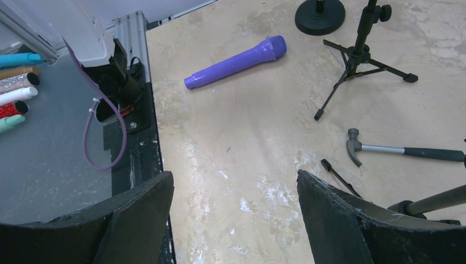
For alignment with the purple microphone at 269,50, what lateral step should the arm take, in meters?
right 0.069 m
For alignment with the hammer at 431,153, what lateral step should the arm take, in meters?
right 0.306 m
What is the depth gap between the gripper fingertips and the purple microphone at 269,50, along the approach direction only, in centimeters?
about 38.3 cm
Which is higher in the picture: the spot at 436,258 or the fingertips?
the fingertips
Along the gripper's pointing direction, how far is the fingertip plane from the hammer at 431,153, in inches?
about 5.9 in
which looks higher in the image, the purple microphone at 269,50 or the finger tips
the purple microphone at 269,50
